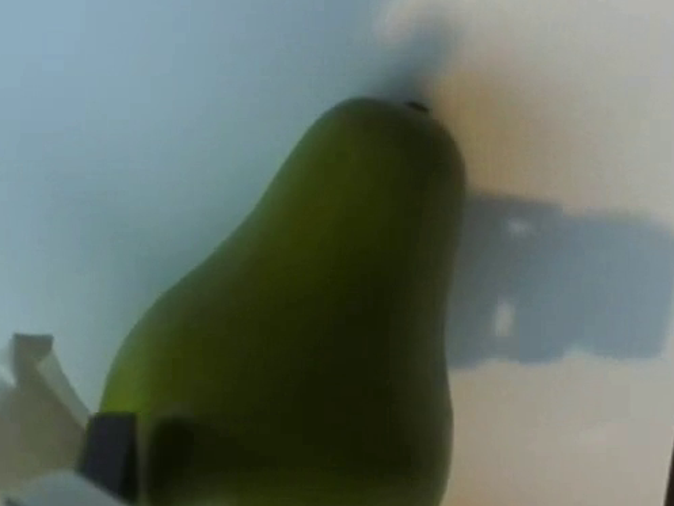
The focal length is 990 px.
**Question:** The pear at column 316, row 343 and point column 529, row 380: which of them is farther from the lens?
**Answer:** point column 529, row 380

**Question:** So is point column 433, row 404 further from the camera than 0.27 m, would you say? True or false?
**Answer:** False

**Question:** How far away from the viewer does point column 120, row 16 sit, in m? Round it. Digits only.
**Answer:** 0.19

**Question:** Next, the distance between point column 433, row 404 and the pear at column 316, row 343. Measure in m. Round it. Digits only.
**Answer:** 0.02

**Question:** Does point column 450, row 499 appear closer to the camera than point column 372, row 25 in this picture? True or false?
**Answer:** False

